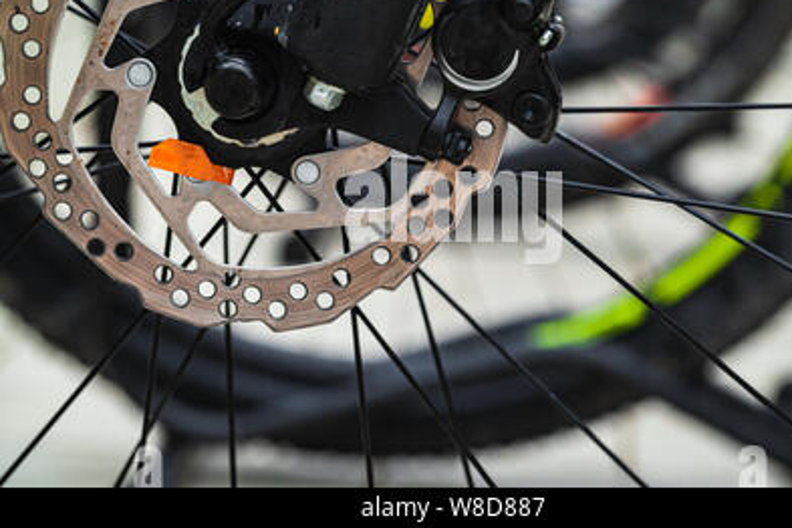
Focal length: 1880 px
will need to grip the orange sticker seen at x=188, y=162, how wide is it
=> 1.2cm
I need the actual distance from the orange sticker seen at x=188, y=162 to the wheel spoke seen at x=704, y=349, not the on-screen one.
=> 22.6cm
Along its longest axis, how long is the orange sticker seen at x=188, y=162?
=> 3.3cm
